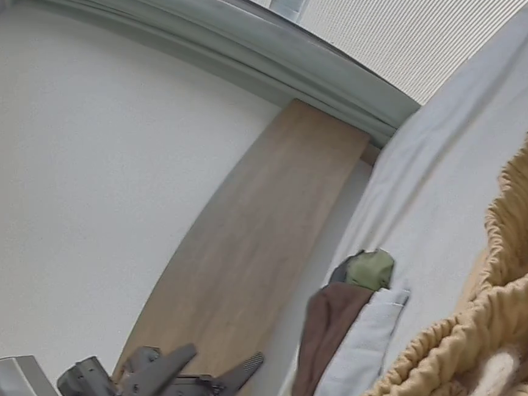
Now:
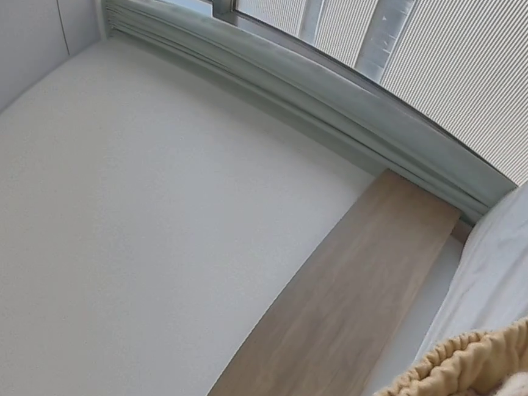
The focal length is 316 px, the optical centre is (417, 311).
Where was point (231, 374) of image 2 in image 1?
[152, 306]
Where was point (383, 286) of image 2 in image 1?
[295, 208]
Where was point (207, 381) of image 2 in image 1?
[130, 318]
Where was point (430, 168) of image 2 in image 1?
[337, 93]
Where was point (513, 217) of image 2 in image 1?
[415, 130]
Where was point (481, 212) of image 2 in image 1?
[388, 134]
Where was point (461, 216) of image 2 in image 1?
[370, 140]
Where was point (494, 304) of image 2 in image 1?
[390, 205]
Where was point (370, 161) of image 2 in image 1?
[277, 92]
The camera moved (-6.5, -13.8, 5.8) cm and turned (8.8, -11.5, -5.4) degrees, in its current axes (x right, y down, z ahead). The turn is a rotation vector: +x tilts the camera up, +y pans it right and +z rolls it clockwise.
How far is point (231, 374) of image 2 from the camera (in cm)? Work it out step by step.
Match in image 1: (152, 306)
Lens distortion: too large to triangulate
Estimated depth ≈ 84.5 cm
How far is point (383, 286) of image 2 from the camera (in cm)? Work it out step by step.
Match in image 1: (295, 208)
Lens distortion: too large to triangulate
Estimated depth ≈ 112.2 cm
